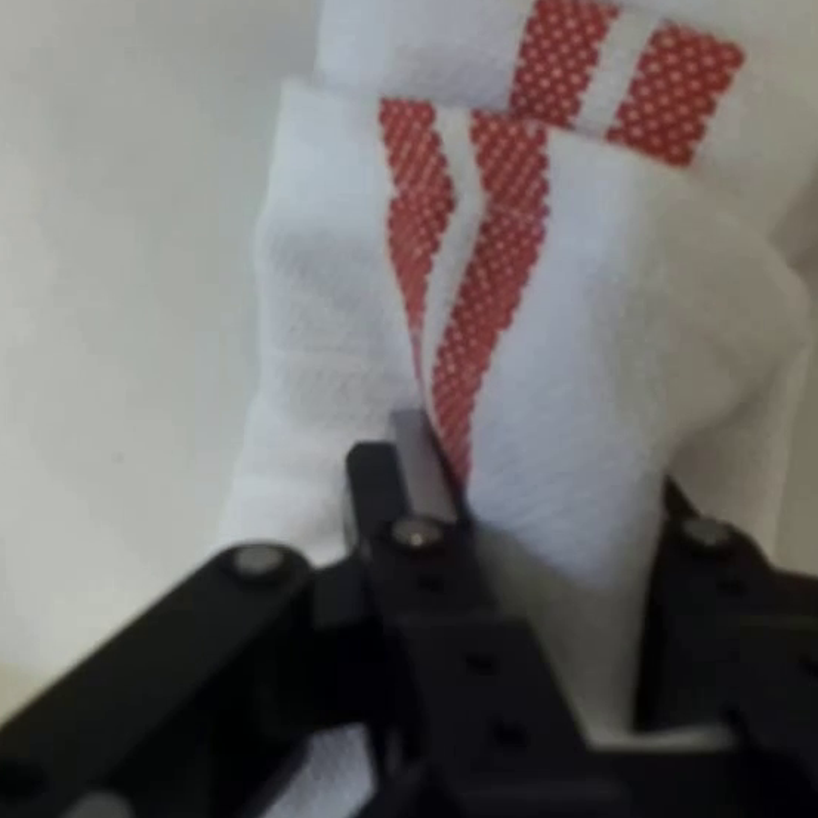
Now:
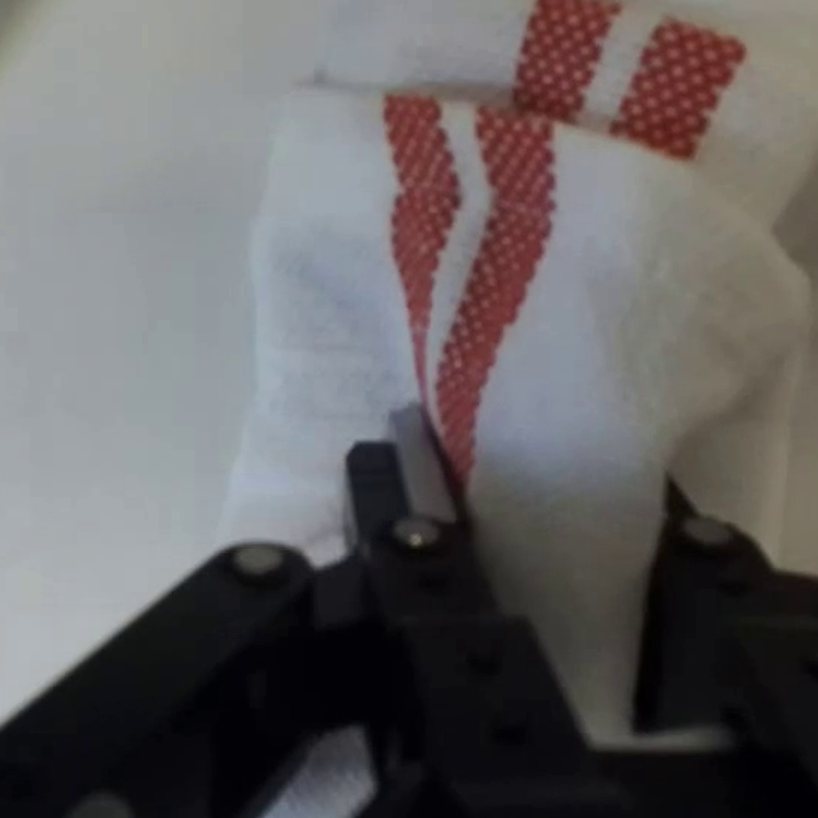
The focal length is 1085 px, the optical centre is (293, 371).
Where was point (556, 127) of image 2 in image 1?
moved
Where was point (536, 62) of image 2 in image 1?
moved
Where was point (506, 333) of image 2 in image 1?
moved
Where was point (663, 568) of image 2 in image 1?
on the gripper
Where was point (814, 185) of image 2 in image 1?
moved
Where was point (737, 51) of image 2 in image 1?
moved
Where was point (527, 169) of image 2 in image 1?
moved
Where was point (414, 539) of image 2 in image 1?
on the gripper
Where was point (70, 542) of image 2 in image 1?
out of view
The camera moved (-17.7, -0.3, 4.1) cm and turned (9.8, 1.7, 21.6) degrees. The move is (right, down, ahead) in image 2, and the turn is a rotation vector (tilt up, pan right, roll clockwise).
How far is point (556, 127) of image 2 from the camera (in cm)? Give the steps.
Same point in image 1: it moved, so can't triangulate
Depth: about 14.1 cm
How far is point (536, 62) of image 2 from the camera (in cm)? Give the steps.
Same point in image 1: it moved, so can't triangulate
Depth: about 14.8 cm
